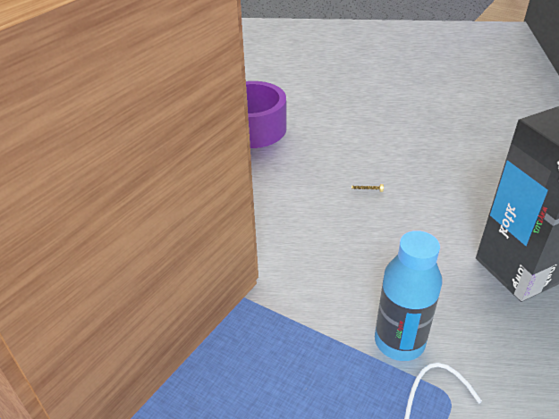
distance camera to the spot at column 370, row 288: 55.1 cm
farther from lens, the spot at column 193, row 240 or the spot at column 510, row 314: the spot at column 510, row 314
the spot at column 255, row 259 vs the bottle at column 409, row 297 closest: the bottle at column 409, row 297
the spot at column 549, row 173 camera range: 45.3 cm
depth of the spot at column 416, row 271: 42.5 cm
3D dist the spot at column 510, row 314 to the bottle at column 409, row 297: 15.0 cm
